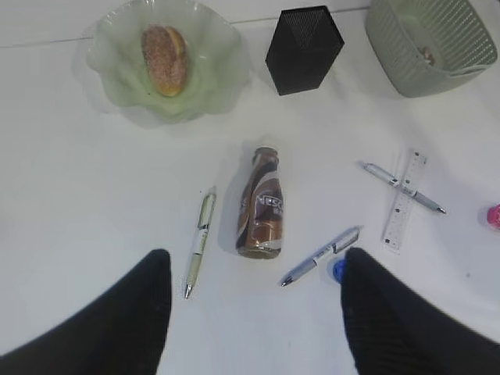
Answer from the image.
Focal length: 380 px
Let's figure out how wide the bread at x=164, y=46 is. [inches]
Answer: 2.2 inches.
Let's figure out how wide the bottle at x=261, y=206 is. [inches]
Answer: 2.1 inches.
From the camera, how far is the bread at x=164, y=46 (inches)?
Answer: 20.8 inches.
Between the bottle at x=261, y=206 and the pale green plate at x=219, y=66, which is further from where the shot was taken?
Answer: The pale green plate.
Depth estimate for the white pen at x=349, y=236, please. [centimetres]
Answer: 53.5 centimetres.
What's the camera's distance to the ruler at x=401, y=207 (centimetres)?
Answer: 57.2 centimetres.
